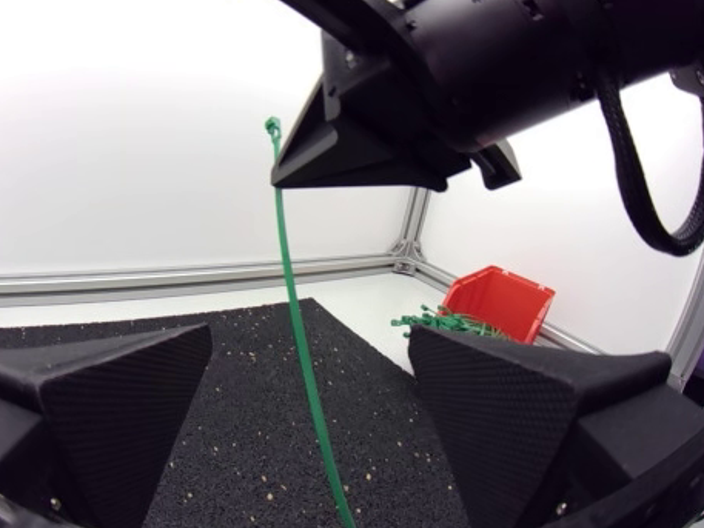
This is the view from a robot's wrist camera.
<question>Between the point at (288, 333) and the point at (427, 273), which is further from where the shot was taken?</question>
<answer>point at (427, 273)</answer>
<question>depth of the point at (156, 267)
I need it in centimetres. Roughly is fine.</question>
<answer>52</answer>
<question>Say which is nearer to the lens: the point at (221, 504) or the point at (325, 22).</question>
<answer>point at (325, 22)</answer>
<question>How much distance separates the camera from the point at (204, 240), in centimetres? Roughly is fine.</question>
<answer>57</answer>
<question>Need depth of the point at (302, 119) from the camera. I need it in centimetres. Roughly is fine.</question>
<answer>14</answer>
<question>Say how far the point at (288, 333) is from the point at (156, 267). I need it in centimetres. Roughly is fine.</question>
<answer>25</answer>
<question>Give me the direct distance from the point at (302, 119) to the point at (325, 22). I need it in centimetres. Roughly is fine.</question>
<answer>7</answer>
